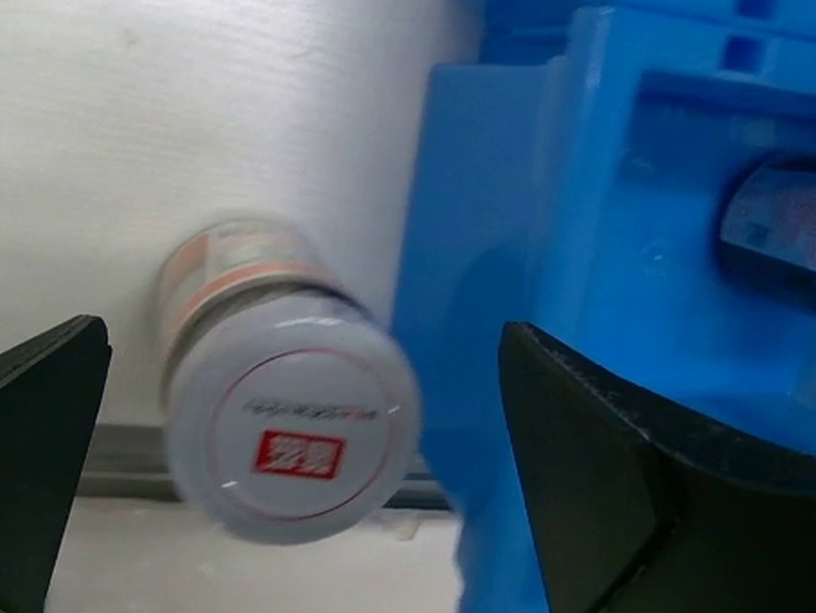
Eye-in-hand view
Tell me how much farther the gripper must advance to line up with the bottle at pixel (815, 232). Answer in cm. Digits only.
8.4
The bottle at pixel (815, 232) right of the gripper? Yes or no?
Yes
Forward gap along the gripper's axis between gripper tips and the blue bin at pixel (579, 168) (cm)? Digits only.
2.4
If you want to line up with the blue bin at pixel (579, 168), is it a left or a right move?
right
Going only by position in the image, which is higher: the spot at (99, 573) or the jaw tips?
The jaw tips
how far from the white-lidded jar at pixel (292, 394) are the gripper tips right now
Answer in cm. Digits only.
1.7
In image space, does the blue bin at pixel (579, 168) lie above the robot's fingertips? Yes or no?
Yes
